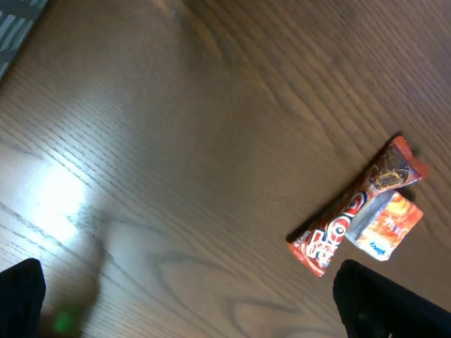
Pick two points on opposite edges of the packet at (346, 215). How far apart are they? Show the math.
Actual span ≈ 16.9 cm
Opposite edges: (299, 260), (412, 154)
Span in the image = √((412 − 299)² + (260 − 154)²) = 155 px
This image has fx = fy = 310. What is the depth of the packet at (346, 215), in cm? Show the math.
Distance = focal length × actual span / span in the image = 310 × 16.9 / 155 = 33.8 cm
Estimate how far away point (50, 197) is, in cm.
31.1
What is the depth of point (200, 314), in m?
0.382
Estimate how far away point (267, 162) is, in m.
0.331
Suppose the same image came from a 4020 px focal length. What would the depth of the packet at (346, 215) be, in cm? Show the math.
Distance = focal length × actual span / span in the image = 4020 × 16.9 / 155 = 438.3 cm
